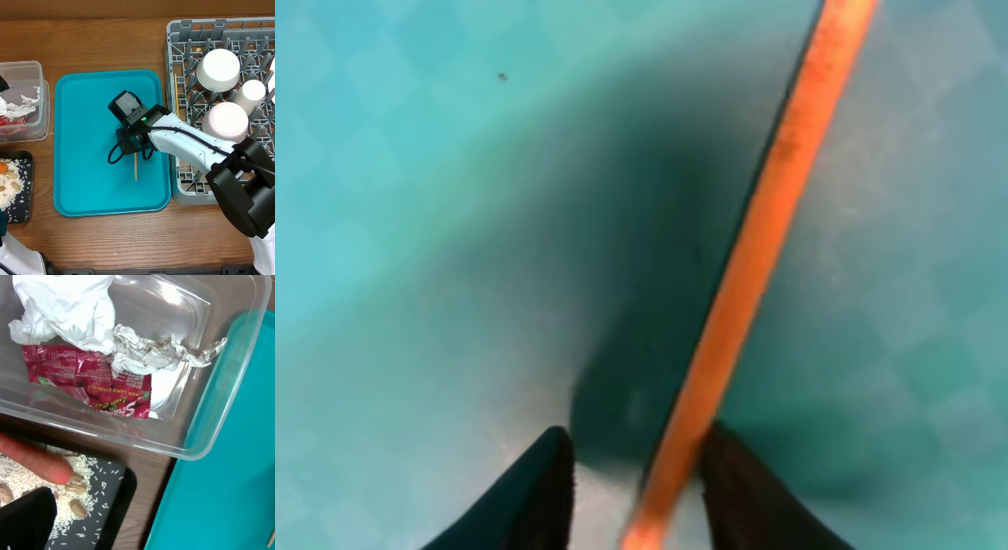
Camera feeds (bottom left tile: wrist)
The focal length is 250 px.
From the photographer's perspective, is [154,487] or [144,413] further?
[154,487]

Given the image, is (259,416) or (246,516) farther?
(246,516)

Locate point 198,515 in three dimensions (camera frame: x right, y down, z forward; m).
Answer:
(0.090, 0.153, 0.357)

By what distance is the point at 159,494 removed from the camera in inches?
13.59

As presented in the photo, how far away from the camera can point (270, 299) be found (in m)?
0.309

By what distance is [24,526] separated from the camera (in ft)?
0.272

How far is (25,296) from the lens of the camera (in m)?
0.244

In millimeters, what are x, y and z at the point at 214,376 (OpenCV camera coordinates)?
(100, -46, 309)

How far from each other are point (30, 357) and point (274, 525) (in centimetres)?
42.5

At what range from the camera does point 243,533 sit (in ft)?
1.229

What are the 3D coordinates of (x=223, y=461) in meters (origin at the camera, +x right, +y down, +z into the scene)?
(0.124, 0.071, 0.344)

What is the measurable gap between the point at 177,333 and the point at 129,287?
7.4 cm

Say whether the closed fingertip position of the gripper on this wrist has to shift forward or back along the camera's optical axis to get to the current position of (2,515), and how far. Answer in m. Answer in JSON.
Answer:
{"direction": "back", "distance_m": 0.019}

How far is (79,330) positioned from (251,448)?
275 millimetres

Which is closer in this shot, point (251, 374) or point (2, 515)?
point (2, 515)

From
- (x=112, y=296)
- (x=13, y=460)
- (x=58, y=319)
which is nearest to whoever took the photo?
(x=58, y=319)

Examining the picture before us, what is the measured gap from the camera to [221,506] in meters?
0.359

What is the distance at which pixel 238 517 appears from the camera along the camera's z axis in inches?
14.46

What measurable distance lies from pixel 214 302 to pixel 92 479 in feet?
0.882

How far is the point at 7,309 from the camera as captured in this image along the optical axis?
276 mm

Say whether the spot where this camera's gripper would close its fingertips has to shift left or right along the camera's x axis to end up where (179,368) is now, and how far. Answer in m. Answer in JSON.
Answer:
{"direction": "right", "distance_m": 0.040}

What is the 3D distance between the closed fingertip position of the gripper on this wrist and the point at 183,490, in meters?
0.267

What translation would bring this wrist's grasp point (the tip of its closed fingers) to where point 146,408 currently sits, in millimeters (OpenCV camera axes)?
(-3, -38, 175)

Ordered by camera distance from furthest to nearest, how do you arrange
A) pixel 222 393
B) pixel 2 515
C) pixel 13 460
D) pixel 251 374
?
pixel 251 374
pixel 13 460
pixel 222 393
pixel 2 515

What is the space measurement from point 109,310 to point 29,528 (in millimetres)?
225

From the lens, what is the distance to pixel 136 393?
27.3cm

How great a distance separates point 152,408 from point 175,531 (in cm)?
18.7
